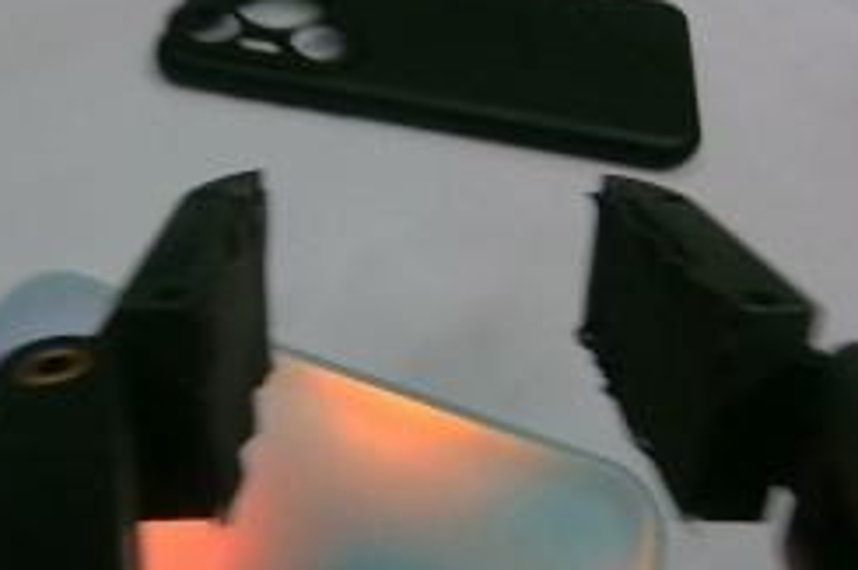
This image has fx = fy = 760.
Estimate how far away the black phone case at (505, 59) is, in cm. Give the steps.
Actual size: about 16.1 cm
Edges: (183, 6), (695, 91)
Size in the image = sqrt((695 - 183)^2 + (91 - 6)^2) = 519 px
Depth = focal length * actual size / size in the image = 760 * 16.1 / 519 = 23.6 cm
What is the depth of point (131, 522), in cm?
5.7
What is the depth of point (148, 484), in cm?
7.8
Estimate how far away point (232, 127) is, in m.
0.223
